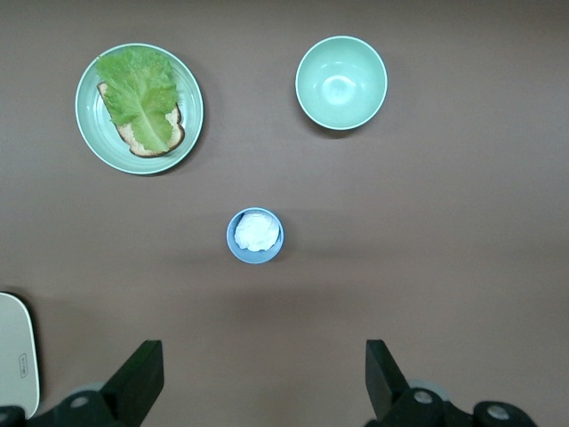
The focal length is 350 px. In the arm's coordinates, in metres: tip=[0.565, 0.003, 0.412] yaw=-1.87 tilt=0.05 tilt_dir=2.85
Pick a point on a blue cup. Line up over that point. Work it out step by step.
Blue cup: at (250, 257)
Spot straight below the gripper: (280, 225)
Offset right in the image ≈ -0.050 m
Offset up in the image ≈ -0.053 m
Image right, in the arm's axes = (cos(yaw), sin(yaw)) = (cos(-1.87), sin(-1.87)) = (-0.295, -0.956)
Image up, in the arm's axes = (-sin(yaw), cos(yaw)) = (0.956, -0.295)
Move = offset right · image right + offset up · image up = -0.050 · (-0.295, -0.956) + (-0.053) · (0.956, -0.295) = (-0.036, 0.063) m
Goal = tip + move = (0.565, 0.003) + (-0.036, 0.063) = (0.529, 0.066) m
Distance to move = √((-0.036)² + 0.063²) = 0.073 m
Lined up before the move (within 0.02 m)? 0.073 ≥ 0.02, so no
